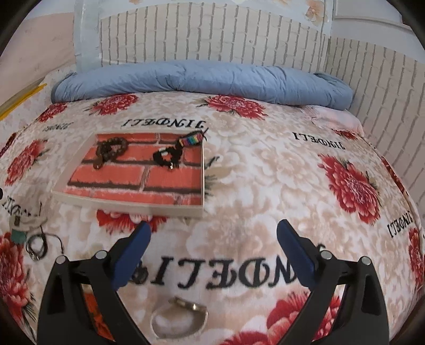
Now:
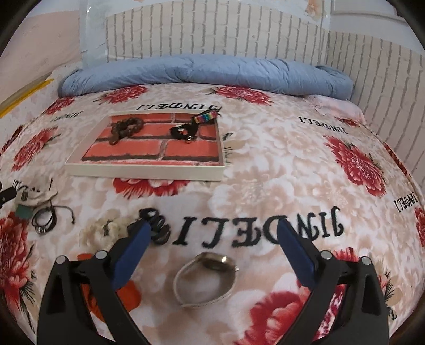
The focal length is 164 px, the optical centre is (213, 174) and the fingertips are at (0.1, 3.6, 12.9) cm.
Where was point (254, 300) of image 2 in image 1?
[223, 337]
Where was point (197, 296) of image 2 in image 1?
[172, 330]
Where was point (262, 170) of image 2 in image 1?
[246, 204]
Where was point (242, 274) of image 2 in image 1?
[214, 315]
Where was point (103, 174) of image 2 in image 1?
[87, 204]
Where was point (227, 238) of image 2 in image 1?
[202, 280]
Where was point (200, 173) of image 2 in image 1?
[179, 211]
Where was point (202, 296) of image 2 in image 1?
[177, 330]
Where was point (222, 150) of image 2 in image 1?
[204, 182]
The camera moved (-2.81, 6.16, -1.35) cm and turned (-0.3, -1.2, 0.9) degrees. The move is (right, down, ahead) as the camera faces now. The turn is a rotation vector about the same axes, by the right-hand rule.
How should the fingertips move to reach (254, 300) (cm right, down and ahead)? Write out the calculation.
Match in image 1: (223, 337)
Lens distortion: too large to triangulate
Depth ≈ 14.3 cm
Right of the camera ≈ 4.7 cm
Down from the camera ≈ 14.5 cm
Offset = (right, down, depth) - fingertips = (4.7, 14.5, 14.3) - (0.1, 3.6, 12.9) = (4.6, 10.9, 1.4) cm
Would closing now pinch that exact spot? no
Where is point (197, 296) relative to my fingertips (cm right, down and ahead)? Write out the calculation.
Match in image 1: (172, 330)
Lens distortion: too large to triangulate
Depth ≈ 14.6 cm
Right of the camera ≈ -1.8 cm
Down from the camera ≈ 13.9 cm
Offset = (right, down, depth) - fingertips = (-1.8, 13.9, 14.6) - (0.1, 3.6, 12.9) = (-1.9, 10.3, 1.7) cm
Would closing now pinch that exact spot? no
